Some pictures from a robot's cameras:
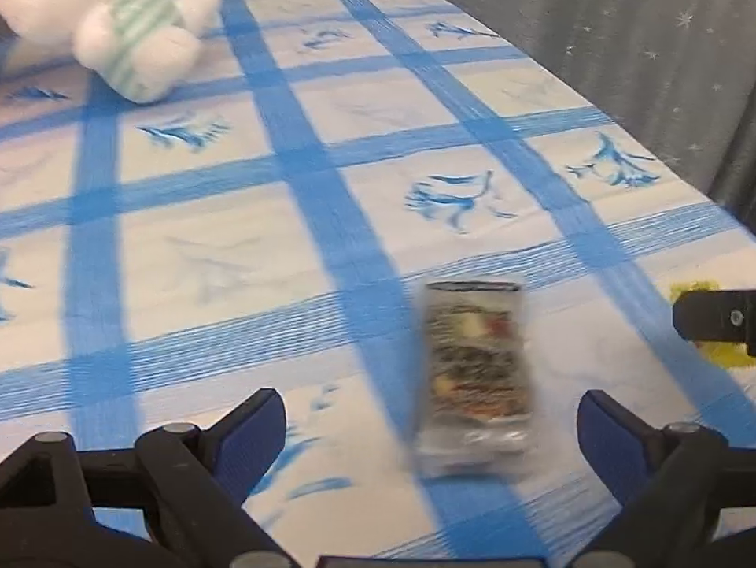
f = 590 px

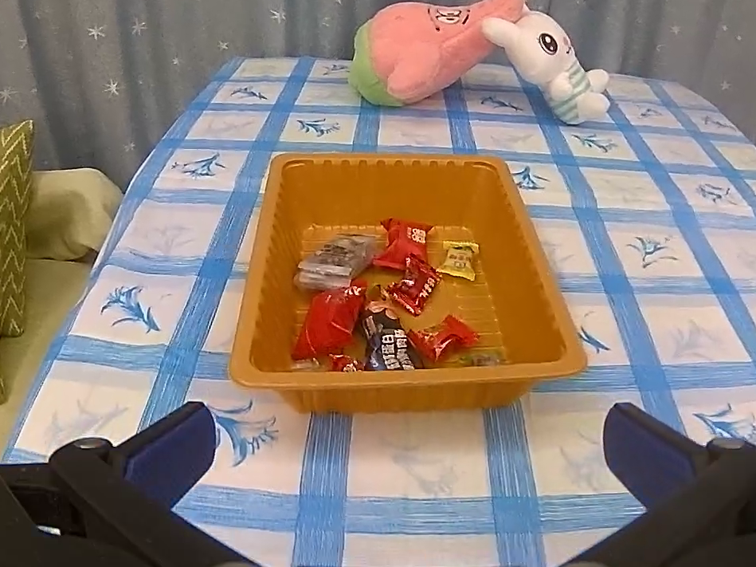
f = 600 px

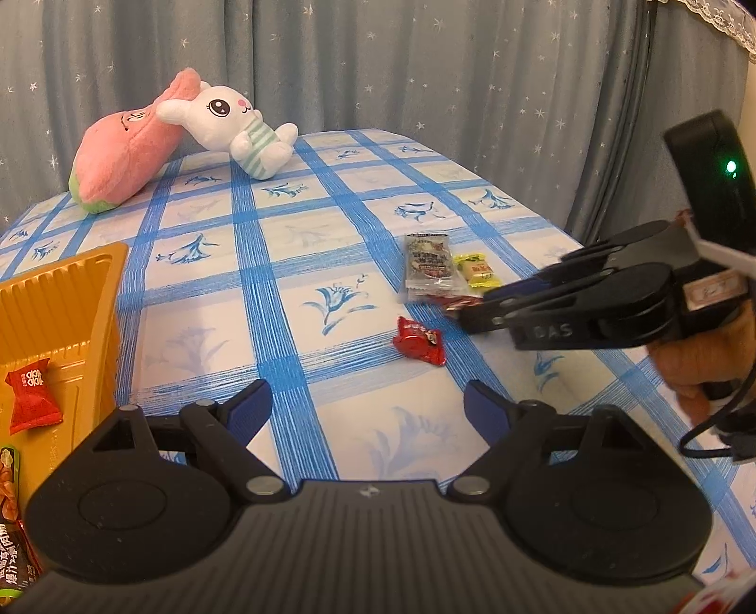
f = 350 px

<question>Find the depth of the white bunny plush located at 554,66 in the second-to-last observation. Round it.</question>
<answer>0.71 m from the camera.</answer>
